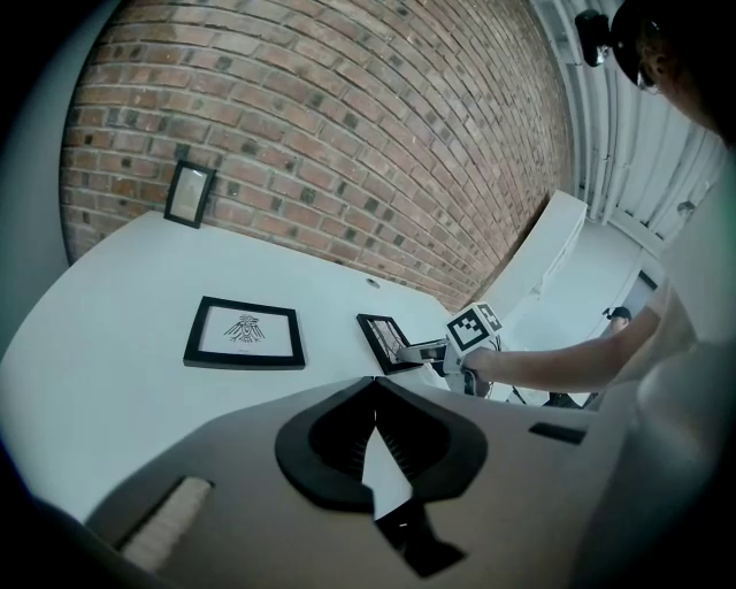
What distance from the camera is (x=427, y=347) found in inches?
12.31

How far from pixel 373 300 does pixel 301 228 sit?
0.314 meters

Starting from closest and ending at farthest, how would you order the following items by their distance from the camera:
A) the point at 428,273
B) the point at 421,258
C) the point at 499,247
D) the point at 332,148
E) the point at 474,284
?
the point at 332,148 < the point at 421,258 < the point at 428,273 < the point at 499,247 < the point at 474,284

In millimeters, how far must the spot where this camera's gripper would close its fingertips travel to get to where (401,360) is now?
266

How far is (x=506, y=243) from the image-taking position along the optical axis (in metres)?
1.044

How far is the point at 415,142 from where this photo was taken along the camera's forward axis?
1.459ft

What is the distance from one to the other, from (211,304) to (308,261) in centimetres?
32.8

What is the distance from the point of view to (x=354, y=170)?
447 millimetres

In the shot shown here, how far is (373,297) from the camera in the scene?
550 millimetres

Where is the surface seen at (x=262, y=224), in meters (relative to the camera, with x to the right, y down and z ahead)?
(-0.311, -0.196, 0.437)

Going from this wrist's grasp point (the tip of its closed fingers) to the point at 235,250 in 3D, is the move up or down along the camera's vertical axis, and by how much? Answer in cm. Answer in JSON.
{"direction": "up", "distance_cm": 15.7}

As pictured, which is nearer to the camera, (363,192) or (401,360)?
(401,360)

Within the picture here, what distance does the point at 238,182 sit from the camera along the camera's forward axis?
0.341 m

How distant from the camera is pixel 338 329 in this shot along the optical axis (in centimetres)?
34.6

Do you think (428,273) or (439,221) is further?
(428,273)

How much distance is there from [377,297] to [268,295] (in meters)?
0.339

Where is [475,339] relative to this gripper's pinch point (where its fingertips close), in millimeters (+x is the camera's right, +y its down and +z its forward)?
(155, 20, 132)

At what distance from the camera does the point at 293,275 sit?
0.411 meters

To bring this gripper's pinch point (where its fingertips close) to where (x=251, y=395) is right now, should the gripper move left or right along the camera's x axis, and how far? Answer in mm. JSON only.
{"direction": "left", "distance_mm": 150}

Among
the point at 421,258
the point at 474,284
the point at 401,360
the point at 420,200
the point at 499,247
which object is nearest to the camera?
the point at 401,360

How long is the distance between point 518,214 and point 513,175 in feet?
1.066

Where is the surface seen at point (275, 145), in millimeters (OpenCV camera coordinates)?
(-239, -369, 326)

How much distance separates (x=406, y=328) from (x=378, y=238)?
343mm

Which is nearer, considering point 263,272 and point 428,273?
point 263,272

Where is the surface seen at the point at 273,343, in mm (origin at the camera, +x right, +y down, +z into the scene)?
(-141, 73, 227)

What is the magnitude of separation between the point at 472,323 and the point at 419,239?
1.777 ft

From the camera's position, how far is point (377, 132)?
0.395 m
